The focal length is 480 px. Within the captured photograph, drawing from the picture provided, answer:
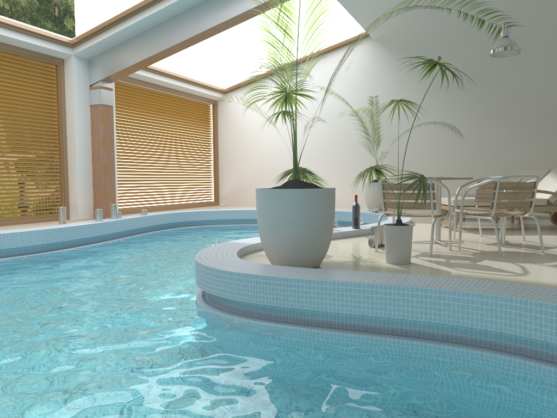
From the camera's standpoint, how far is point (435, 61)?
12.6 ft

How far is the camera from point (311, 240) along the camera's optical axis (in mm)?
3735

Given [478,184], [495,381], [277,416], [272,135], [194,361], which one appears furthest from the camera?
[272,135]

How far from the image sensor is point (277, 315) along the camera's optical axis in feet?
10.9

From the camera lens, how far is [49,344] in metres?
2.90

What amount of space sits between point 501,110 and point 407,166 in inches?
93.7

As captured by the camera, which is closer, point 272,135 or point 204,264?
point 204,264

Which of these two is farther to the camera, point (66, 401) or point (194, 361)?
point (194, 361)

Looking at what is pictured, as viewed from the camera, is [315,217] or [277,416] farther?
[315,217]

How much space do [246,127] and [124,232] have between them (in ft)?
19.5

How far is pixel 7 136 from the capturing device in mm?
8262

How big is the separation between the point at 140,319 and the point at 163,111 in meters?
9.47

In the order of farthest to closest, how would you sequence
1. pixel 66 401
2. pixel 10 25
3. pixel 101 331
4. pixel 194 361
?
pixel 10 25, pixel 101 331, pixel 194 361, pixel 66 401

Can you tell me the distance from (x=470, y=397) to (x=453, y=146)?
9.92 metres

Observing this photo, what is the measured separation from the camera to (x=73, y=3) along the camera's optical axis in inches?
783

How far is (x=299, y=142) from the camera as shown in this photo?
12.8 meters

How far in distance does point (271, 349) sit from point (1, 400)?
1348mm

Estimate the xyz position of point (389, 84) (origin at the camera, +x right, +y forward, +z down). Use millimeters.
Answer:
(2712, 11762, -3031)

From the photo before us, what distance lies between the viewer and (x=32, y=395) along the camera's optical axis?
86.6 inches

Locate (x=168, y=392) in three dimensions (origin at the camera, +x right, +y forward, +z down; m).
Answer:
(-0.51, 2.22, 0.84)

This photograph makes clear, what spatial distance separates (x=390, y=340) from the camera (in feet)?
9.53

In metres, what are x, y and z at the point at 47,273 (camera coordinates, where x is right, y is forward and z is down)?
(-2.48, 5.17, 0.69)

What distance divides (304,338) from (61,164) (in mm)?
7523
